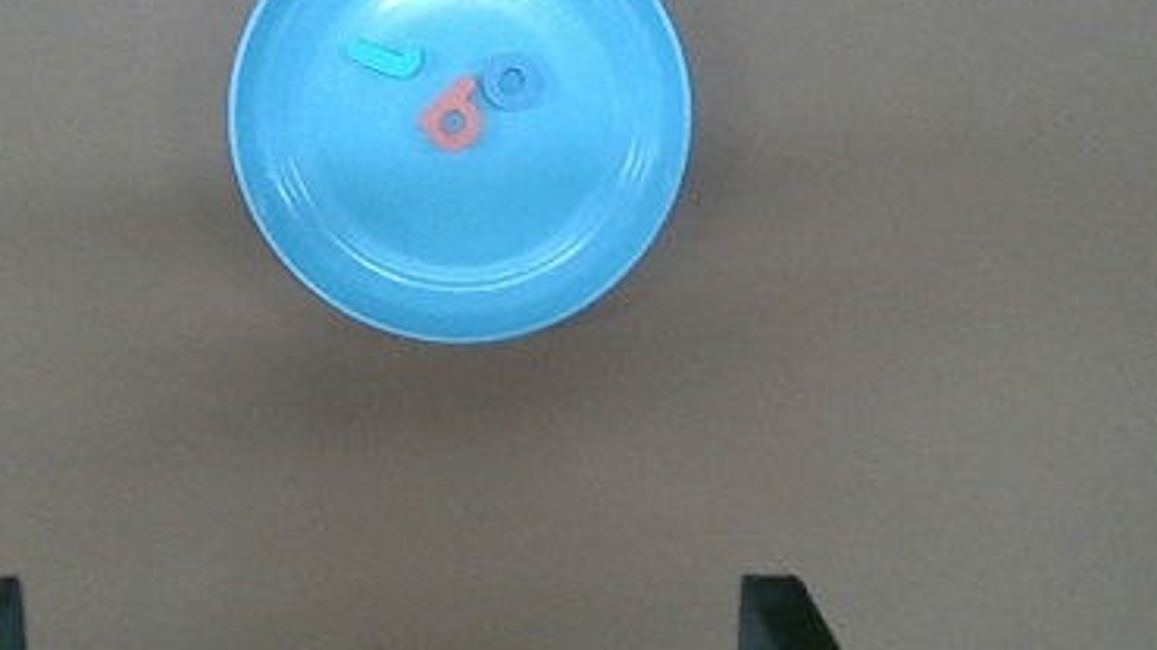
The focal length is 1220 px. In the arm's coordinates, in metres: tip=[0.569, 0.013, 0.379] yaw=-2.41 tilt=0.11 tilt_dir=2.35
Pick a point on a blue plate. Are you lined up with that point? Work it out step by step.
Blue plate: pixel (458, 76)
Spot straight below the gripper: (435, 121)
Offset right in the picture: about 0.010 m
Offset up in the picture: about 0.019 m
Picture right, in the arm's axes = (cos(yaw), sin(yaw)) = (cos(-2.41), sin(-2.41)) = (-0.744, -0.668)
Picture up, in the arm's axes = (-sin(yaw), cos(yaw)) = (0.668, -0.744)
Move = offset right * picture right + offset up * picture up = 0.010 * (-0.744, -0.668) + 0.019 * (0.668, -0.744) = (0.005, -0.021) m
Goal = tip + move = (0.569, 0.013) + (0.005, -0.021) = (0.574, -0.008) m
Distance to move = sqrt(0.005^2 + (-0.021)^2) = 0.022 m
Lined up (within 0.02 m)? 0.022 >= 0.02, so no
